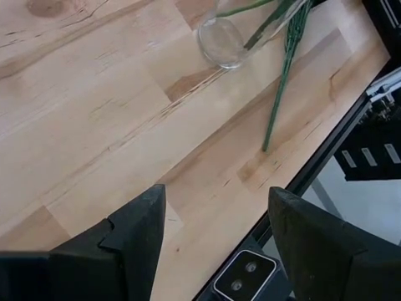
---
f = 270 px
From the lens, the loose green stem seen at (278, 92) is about 30cm away.
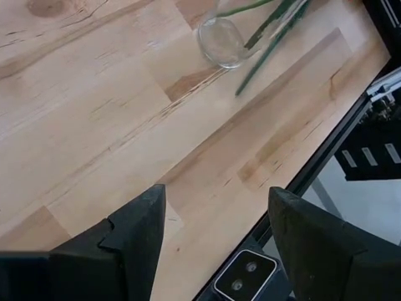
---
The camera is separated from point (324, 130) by 33cm.
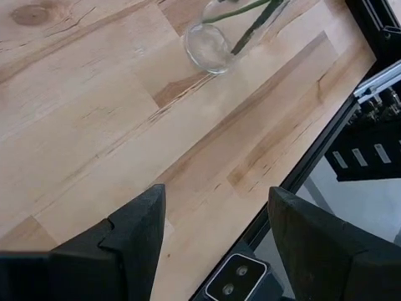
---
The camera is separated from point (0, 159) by 17cm.
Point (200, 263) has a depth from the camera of 23cm.
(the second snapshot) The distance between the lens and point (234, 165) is 26cm.
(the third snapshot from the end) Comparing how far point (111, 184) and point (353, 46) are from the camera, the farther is point (353, 46).
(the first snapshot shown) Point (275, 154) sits 28cm from the camera.
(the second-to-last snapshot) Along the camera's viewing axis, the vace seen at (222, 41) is 27cm out.
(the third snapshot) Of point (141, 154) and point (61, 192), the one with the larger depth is point (141, 154).
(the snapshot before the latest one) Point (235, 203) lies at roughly 25cm from the camera.
